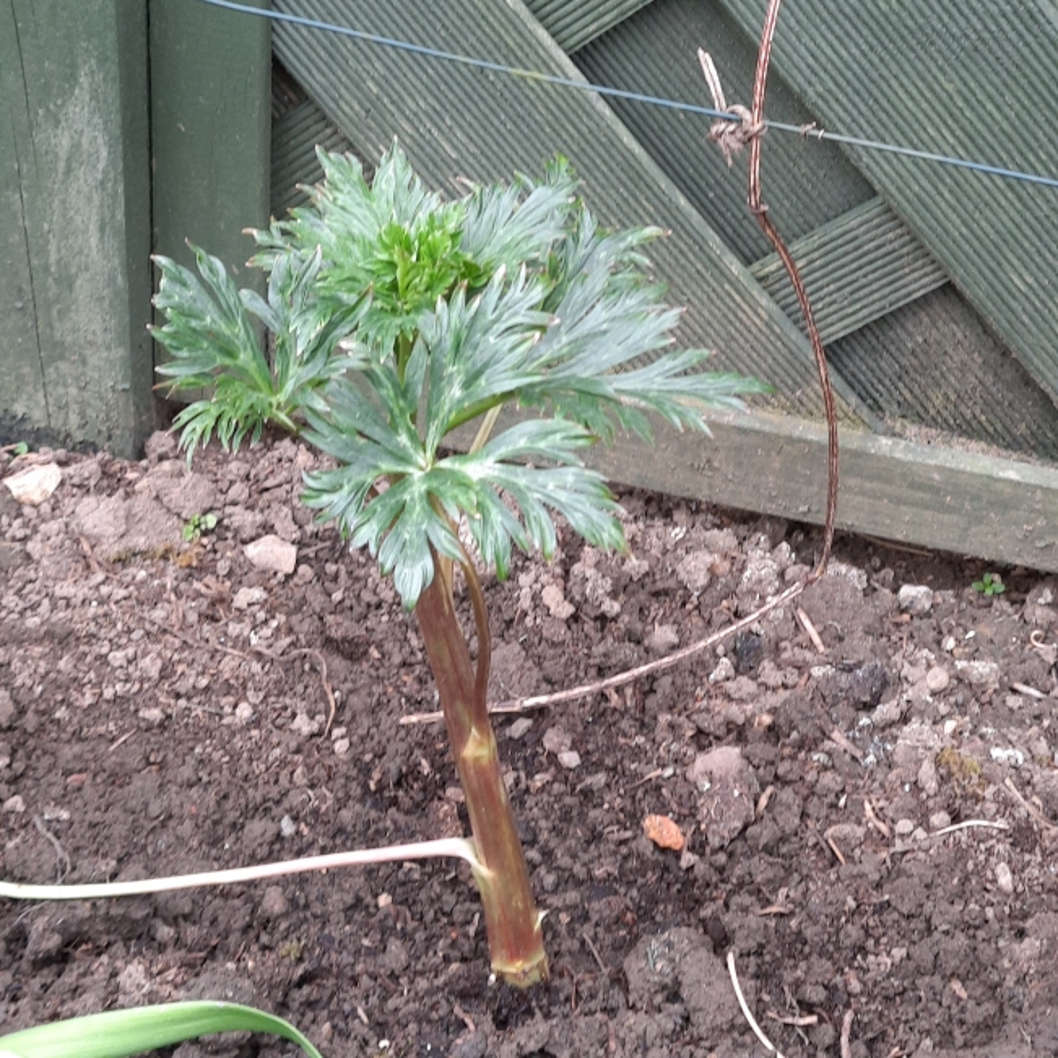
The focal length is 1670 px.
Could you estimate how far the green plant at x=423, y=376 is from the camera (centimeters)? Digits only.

80.4

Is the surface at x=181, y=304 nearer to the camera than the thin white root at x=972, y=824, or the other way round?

surface at x=181, y=304

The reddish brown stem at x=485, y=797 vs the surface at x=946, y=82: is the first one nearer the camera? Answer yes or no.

yes

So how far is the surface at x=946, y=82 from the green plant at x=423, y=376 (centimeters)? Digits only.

50.6

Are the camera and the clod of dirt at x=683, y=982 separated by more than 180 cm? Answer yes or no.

no

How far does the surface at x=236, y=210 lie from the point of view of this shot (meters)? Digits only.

1.218

